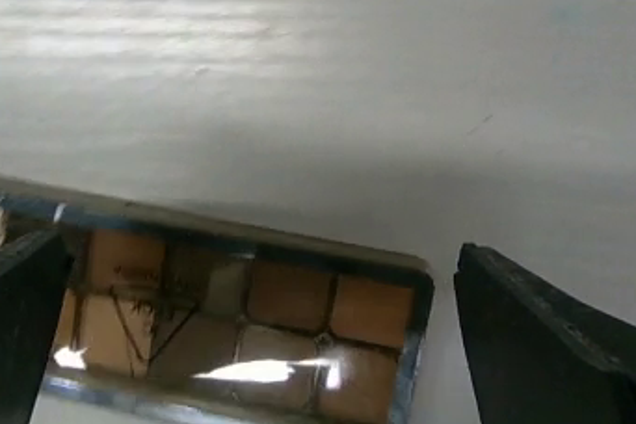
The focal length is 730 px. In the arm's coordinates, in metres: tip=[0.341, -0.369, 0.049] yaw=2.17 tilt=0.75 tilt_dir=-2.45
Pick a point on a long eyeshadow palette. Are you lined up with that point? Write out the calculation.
Long eyeshadow palette: at (231, 318)
Where the gripper would land if it went straight down: (272, 225)
Gap right in the image ≈ -0.011 m
Gap up in the image ≈ -0.024 m
Image right, in the arm's axes = (cos(yaw), sin(yaw)) = (cos(2.17), sin(2.17)) = (-0.564, 0.826)
Image up, in the arm's axes = (-sin(yaw), cos(yaw)) = (-0.826, -0.564)
Move = gap right × image right + gap up × image up = -0.011 × (-0.564, 0.826) + (-0.024) × (-0.826, -0.564) = (0.026, 0.004) m
Goal = tip + move = (0.341, -0.369) + (0.026, 0.004) = (0.367, -0.365) m
Distance to move = √(0.026² + 0.004²) = 0.026 m
Lined up (within 0.02 m)? 0.026 ≥ 0.02, so no
